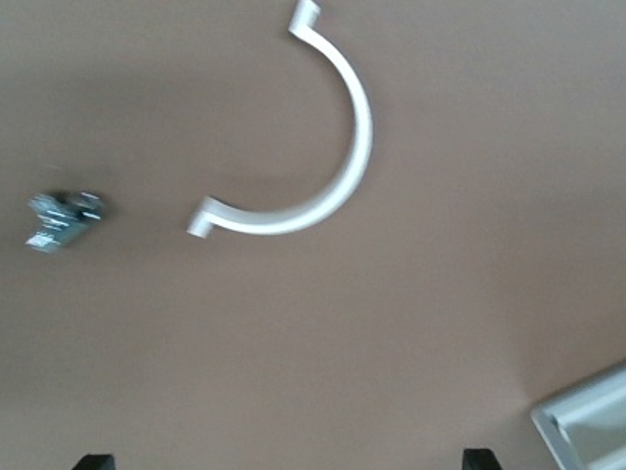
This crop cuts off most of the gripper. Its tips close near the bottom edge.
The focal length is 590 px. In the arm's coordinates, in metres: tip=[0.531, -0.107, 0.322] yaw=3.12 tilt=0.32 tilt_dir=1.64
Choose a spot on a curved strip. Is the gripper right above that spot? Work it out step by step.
Curved strip: pixel (361, 147)
Where the gripper would land: (300, 160)
Gap right in the image: about 0.047 m
Gap up in the image: about 0.012 m
Image right, in the arm's axes = (cos(yaw), sin(yaw)) = (cos(3.12), sin(3.12)) = (-1.000, 0.022)
Image up, in the arm's axes = (-sin(yaw), cos(yaw)) = (-0.022, -1.000)
Move = gap right * image right + gap up * image up = 0.047 * (-1.000, 0.022) + 0.012 * (-0.022, -1.000) = (-0.047, -0.011) m
Goal = tip + move = (0.531, -0.107) + (-0.047, -0.011) = (0.484, -0.118) m
Length of the move = sqrt((-0.047)^2 + (-0.011)^2) = 0.048 m
Lined up (within 0.02 m)? 0.048 >= 0.02, so no
